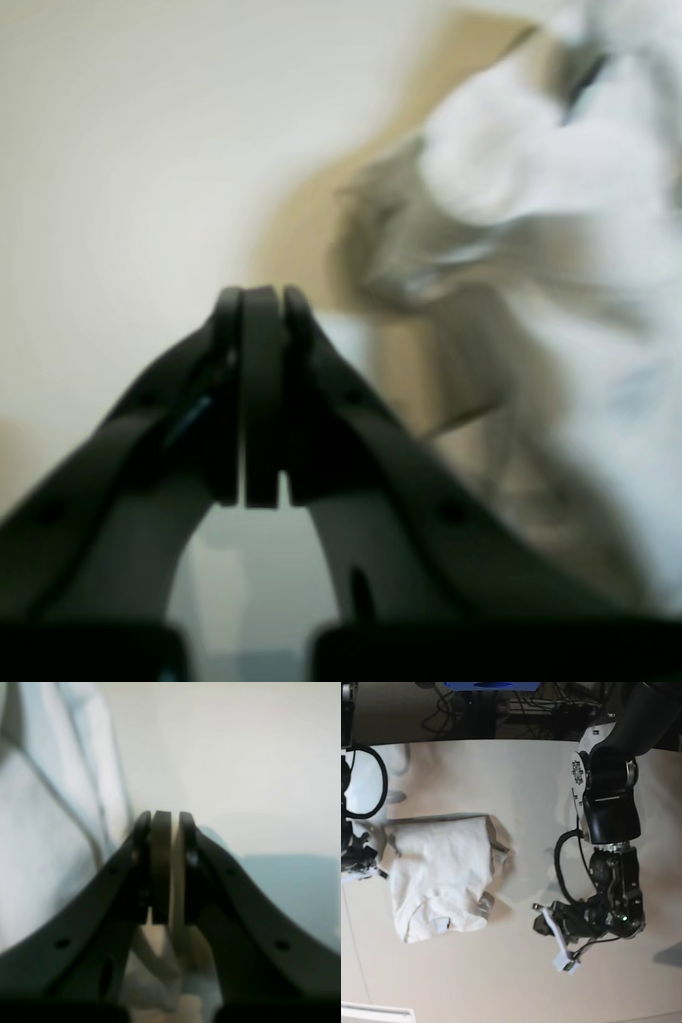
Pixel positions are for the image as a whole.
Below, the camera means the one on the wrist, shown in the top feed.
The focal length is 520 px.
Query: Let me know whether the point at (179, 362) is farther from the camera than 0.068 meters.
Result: yes
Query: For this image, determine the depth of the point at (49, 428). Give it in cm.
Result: Close to 16.5 centimeters.
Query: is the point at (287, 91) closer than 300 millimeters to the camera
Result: yes
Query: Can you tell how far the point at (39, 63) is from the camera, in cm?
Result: The point at (39, 63) sits about 16.7 centimeters away.
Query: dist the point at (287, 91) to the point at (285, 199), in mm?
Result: About 42 millimeters, straight-line.
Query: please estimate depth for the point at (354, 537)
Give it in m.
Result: Maybe 0.082 meters.
